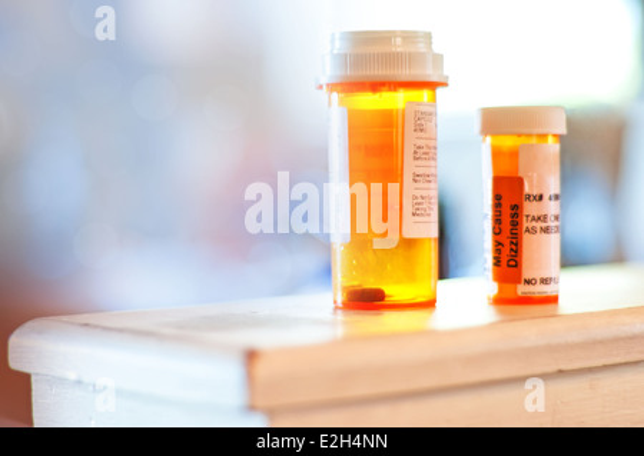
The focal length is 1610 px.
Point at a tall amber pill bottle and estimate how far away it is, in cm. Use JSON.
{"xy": [384, 166], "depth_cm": 55.4}
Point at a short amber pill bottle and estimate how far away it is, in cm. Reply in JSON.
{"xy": [521, 202], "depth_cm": 57.3}
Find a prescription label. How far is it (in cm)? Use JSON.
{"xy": [540, 219], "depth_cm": 57.4}
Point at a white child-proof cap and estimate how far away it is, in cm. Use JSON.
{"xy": [382, 57], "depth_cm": 55.0}
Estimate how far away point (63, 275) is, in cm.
60.2
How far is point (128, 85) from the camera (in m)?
0.623
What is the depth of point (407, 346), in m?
0.495
